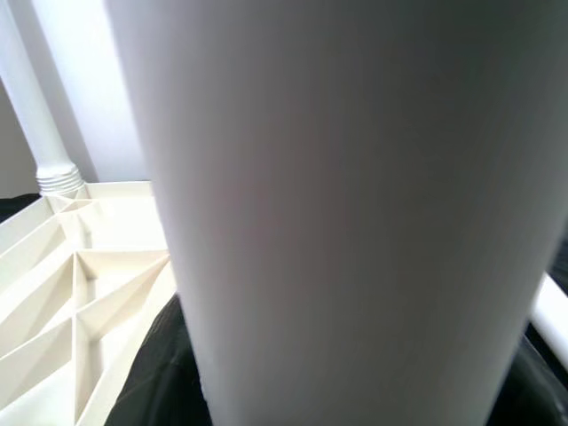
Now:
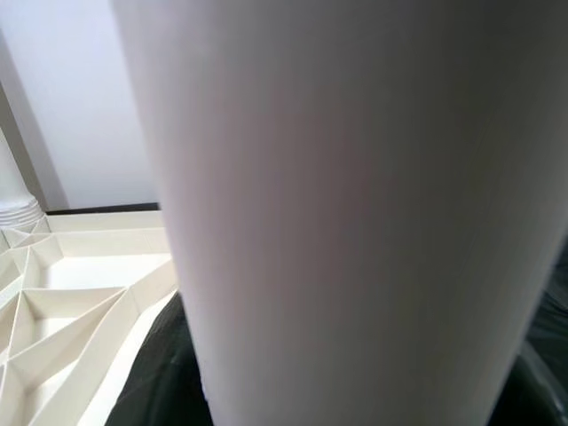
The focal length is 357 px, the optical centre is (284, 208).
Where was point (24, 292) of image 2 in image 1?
[78, 253]
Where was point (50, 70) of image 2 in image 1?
[87, 34]
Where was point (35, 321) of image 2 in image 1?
[88, 281]
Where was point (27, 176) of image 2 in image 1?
[68, 143]
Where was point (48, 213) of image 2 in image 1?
[87, 181]
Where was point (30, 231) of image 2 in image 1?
[73, 197]
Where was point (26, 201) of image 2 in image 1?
[67, 168]
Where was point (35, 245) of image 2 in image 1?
[79, 210]
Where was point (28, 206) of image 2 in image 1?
[70, 173]
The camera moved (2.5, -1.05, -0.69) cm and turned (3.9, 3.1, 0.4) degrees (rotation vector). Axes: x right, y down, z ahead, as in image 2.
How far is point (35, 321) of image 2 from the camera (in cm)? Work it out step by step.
Same point in image 1: (88, 281)
Lens distortion: small
With the camera's turn undone = (88, 281) rotated by (-3.9, -3.1, -0.4) degrees = (59, 311)
Shift in x = 59 - 35 = 24 px
Pixels from centre = 59 - 284 = -225 px
Depth = (focal length * move right - pixels from centre * move ahead) / shift = (357 * 2.5 - (-225) * (-0.69)) / 24 = (892.5 - 155.25) / 24 = 737.25 / 24 = 30.7 cm
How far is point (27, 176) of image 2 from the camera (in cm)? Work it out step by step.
Same point in image 1: (68, 143)
Lens distortion: small
With the camera's turn undone = (68, 143) rotated by (-3.9, -3.1, -0.4) degrees = (43, 168)
Shift in x = 43 - 27 = 16 px
Pixels from centre = 43 - 284 = -241 px
Depth = (focal length * move right - pixels from centre * move ahead) / shift = (357 * 2.5 - (-241) * (-0.69)) / 16 = (892.5 - 166.29) / 16 = 726.21 / 16 = 45.4 cm
